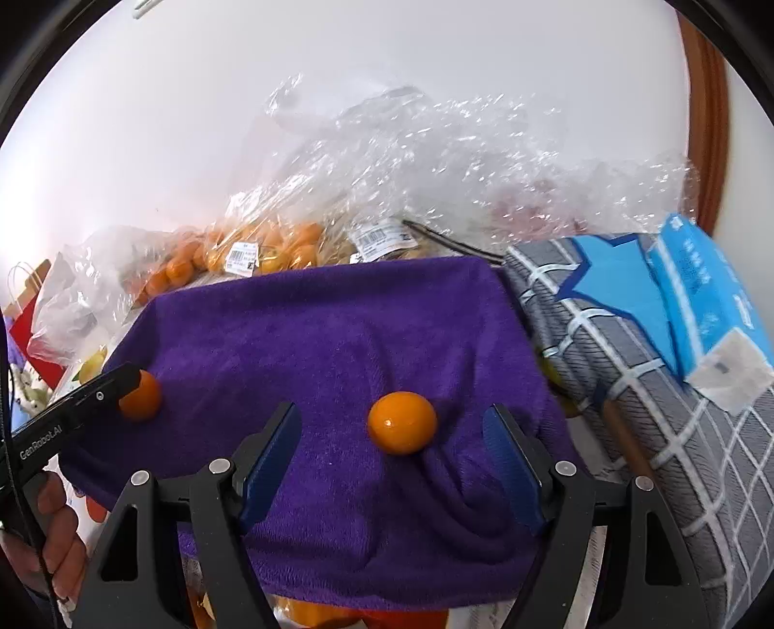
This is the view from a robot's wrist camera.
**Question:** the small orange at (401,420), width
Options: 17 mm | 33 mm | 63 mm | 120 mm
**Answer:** 33 mm

